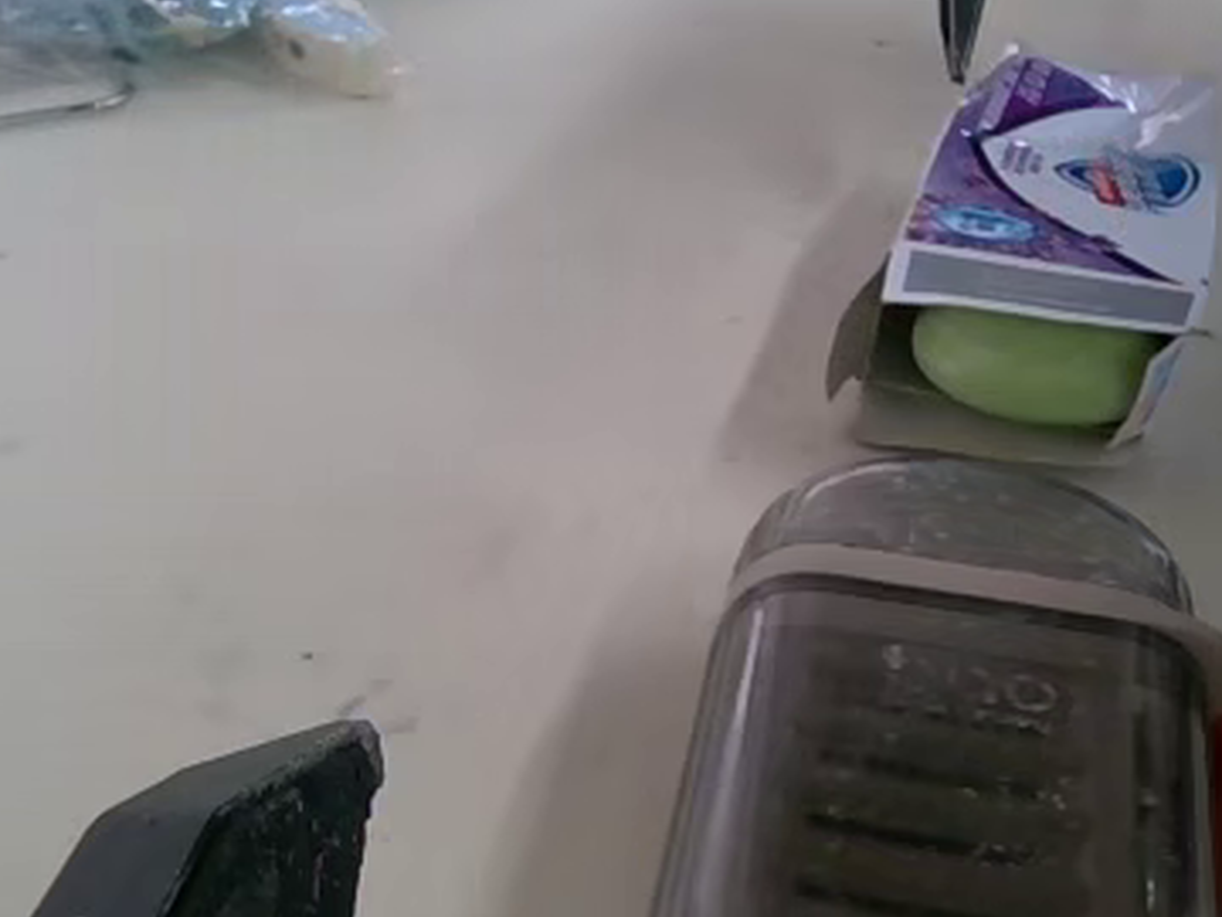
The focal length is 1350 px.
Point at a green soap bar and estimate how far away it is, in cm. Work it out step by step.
Position in the image: (1043, 371)
Opposite edges: (914, 354), (1139, 384)
Apparent size = √((1139 - 914)² + (384 - 354)²) = 227 px
Physical size ≈ 4.3 cm
Distance = focal length · physical size / apparent size = 1350 · 4.3 / 227 = 25.6 cm
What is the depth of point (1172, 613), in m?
0.166
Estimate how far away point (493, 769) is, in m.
0.201
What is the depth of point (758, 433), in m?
0.267
